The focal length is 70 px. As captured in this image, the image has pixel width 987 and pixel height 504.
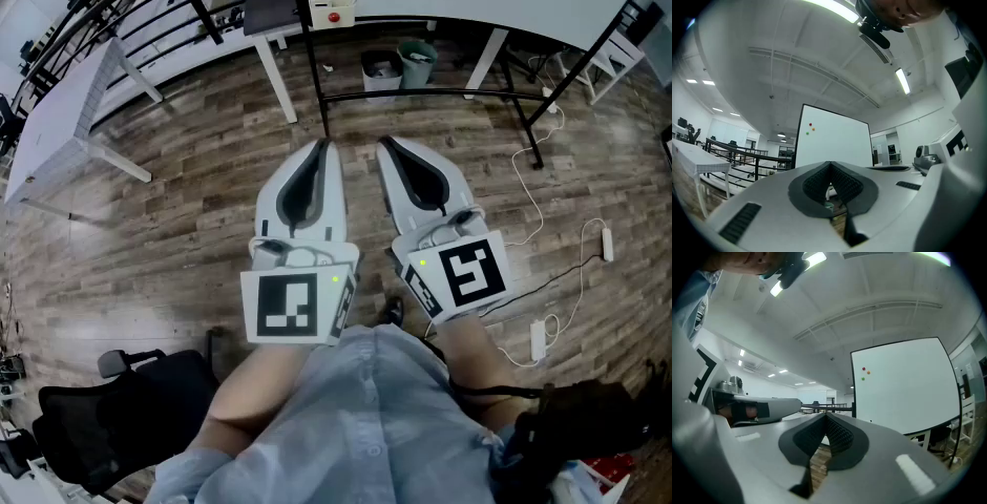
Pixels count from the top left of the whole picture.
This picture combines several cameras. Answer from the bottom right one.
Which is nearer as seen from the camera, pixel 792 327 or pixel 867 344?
pixel 792 327

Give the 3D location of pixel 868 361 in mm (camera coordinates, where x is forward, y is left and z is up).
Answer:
(702, -402, 169)

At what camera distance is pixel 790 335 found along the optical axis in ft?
8.602

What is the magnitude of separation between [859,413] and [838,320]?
256.2cm

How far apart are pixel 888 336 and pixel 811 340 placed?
342.4 centimetres

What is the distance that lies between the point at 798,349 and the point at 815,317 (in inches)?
60.59

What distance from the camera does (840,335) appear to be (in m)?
2.794

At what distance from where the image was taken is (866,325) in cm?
222.8

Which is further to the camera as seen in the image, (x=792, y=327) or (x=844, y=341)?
(x=844, y=341)

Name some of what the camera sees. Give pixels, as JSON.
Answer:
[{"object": "whiteboard", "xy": [904, 384]}]

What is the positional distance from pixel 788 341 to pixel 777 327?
0.698m

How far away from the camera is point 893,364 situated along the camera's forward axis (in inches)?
22.17

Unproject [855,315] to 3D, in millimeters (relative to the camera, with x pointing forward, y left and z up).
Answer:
(1794, -795, 1870)

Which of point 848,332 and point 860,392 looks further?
point 848,332

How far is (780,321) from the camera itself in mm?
2001

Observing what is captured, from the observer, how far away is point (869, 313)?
1.776 metres

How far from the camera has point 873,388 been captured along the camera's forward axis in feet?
1.994

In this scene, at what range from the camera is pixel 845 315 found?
6.209 ft
